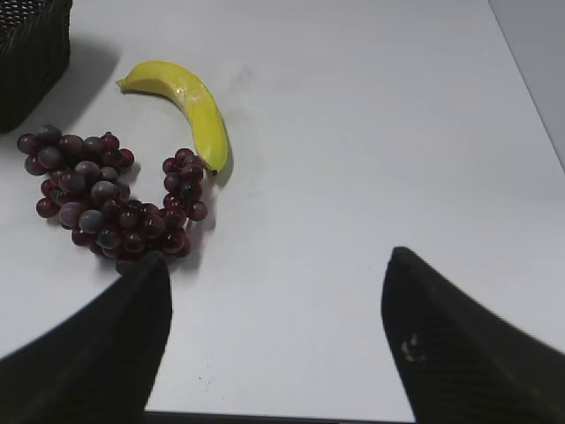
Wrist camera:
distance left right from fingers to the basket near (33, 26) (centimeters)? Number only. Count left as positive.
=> 22.1
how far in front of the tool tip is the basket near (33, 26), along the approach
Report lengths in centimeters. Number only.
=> 33.9
